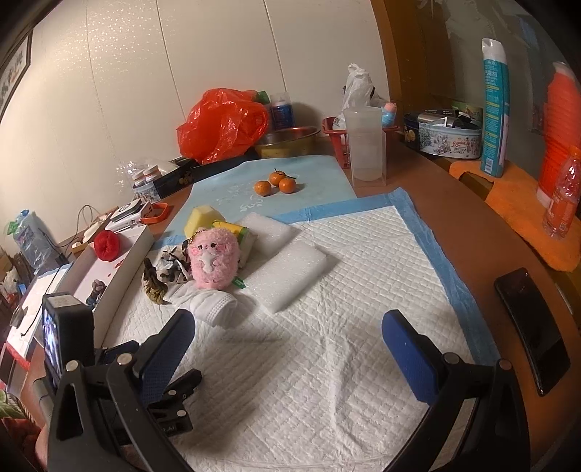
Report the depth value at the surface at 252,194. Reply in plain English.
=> In camera coordinates, the surface at 252,194 has a depth of 473 mm.
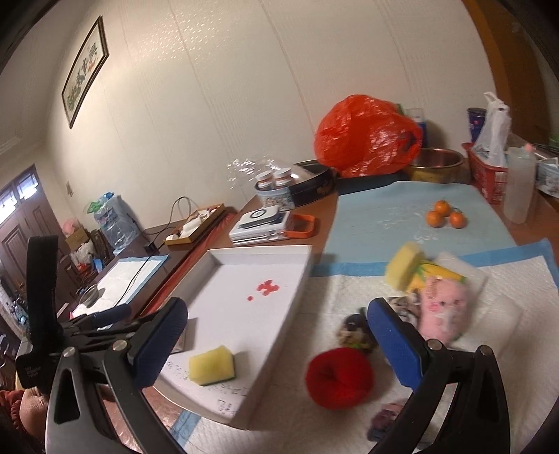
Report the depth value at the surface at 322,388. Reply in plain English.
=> In camera coordinates, the surface at 322,388 has a depth of 164 mm.
